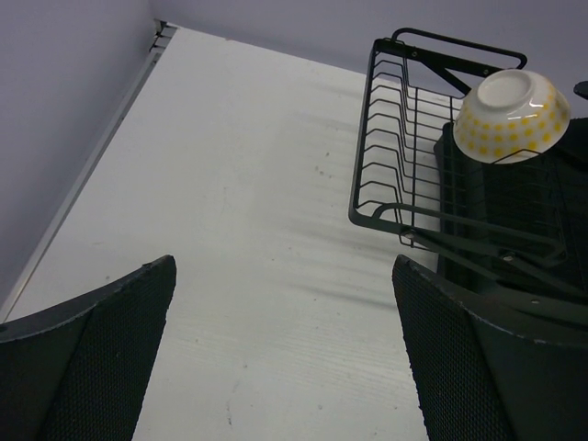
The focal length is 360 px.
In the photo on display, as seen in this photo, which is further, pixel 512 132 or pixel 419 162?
pixel 419 162

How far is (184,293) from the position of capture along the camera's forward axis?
427 millimetres

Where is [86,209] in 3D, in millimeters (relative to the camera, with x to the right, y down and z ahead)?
(-277, -19, 461)

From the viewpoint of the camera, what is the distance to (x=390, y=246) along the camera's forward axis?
0.49m

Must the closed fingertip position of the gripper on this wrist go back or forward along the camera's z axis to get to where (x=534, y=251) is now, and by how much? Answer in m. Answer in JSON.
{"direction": "forward", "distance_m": 0.174}

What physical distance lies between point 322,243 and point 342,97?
28.0cm

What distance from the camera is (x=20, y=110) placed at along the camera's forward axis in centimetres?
40.4

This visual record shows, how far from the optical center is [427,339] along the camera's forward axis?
0.11 meters

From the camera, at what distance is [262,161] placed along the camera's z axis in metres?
0.53

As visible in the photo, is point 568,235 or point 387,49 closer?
point 387,49

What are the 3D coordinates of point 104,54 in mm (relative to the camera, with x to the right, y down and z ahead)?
(-294, -254, 532)

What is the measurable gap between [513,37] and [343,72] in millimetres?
277

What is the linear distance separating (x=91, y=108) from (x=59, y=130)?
73 millimetres

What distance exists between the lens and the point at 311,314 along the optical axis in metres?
0.44

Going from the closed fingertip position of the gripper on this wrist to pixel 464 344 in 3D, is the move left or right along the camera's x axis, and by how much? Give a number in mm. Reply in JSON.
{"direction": "right", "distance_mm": 49}

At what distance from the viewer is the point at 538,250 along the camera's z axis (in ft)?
1.06

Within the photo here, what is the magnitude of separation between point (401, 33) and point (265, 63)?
25.8cm

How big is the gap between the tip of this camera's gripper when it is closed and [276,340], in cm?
29.1

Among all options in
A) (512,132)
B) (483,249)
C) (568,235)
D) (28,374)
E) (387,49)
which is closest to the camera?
(28,374)

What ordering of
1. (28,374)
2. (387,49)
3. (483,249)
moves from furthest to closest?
(387,49)
(483,249)
(28,374)

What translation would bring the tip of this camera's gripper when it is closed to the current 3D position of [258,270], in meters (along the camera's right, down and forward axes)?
(-0.044, 0.035, 0.304)

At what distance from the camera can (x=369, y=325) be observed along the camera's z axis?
1.440 ft

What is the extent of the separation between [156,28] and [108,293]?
0.71m

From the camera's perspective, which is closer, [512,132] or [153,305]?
[153,305]

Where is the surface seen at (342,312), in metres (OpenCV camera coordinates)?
(0.052, 0.110, 0.442)

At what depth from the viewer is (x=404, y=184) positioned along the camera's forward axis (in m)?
0.55

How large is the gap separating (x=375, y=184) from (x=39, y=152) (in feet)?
1.48
